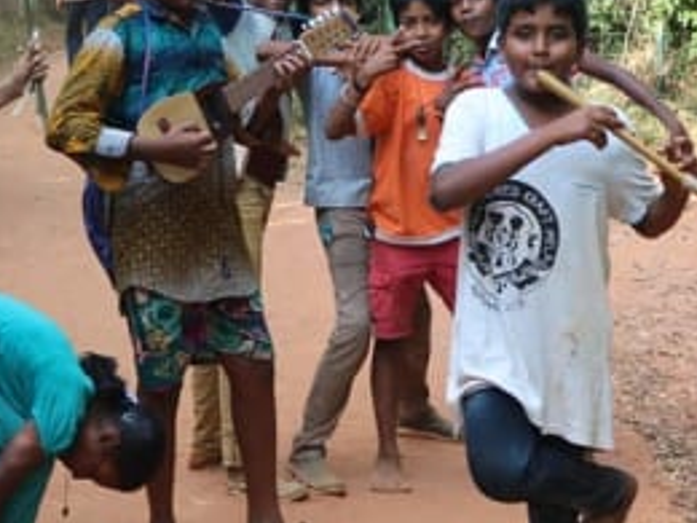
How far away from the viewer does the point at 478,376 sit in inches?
148

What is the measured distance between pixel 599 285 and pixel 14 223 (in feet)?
24.7

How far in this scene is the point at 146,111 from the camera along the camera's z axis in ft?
15.3

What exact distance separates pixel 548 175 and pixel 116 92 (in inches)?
55.7

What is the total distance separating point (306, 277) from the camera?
927cm

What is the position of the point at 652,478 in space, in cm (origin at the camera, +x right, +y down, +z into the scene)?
(106, 76, 594)

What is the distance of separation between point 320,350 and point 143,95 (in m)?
3.19

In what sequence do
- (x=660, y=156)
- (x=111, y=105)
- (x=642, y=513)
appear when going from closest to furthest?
(x=660, y=156) < (x=111, y=105) < (x=642, y=513)

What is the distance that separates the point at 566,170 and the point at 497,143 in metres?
0.17

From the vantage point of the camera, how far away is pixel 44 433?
4.09 m

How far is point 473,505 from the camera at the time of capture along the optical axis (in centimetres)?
563

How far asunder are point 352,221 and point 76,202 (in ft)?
20.6

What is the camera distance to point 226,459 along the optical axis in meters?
5.88

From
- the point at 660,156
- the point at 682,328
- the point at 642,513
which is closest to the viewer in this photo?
the point at 660,156

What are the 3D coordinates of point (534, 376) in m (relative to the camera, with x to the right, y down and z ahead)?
(0.41, 0.25, 3.75)

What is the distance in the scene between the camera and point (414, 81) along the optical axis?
5889 millimetres

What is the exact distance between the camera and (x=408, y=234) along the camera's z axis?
228 inches

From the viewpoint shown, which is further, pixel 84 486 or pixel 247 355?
pixel 84 486

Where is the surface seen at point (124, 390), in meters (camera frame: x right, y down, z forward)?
(-0.57, 0.33, 4.35)

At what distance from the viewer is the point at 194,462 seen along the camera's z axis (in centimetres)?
604

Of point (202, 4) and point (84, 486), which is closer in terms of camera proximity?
point (202, 4)

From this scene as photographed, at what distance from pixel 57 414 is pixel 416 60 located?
7.69 feet

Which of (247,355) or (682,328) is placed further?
(682,328)
